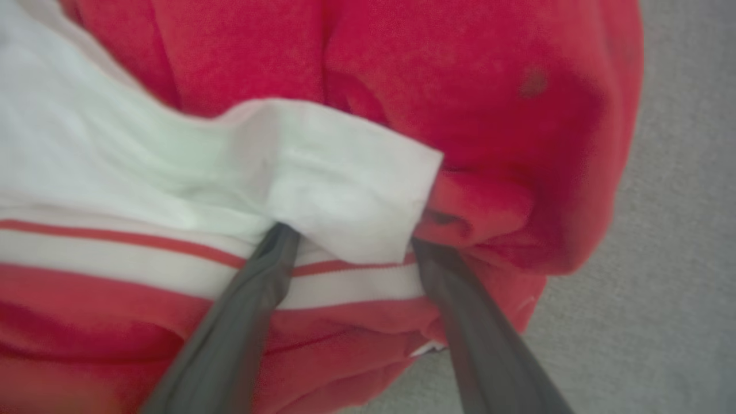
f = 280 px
**If you stretched a string from pixel (x=650, y=398) straight to pixel (x=593, y=387), how long would it be, in mm?**
29 millimeters

**What depth would a depth sensor at the camera report for pixel (x=676, y=173), in mm?**
90 millimeters

**What's the depth to pixel (x=632, y=200), in mm?**
90 millimeters

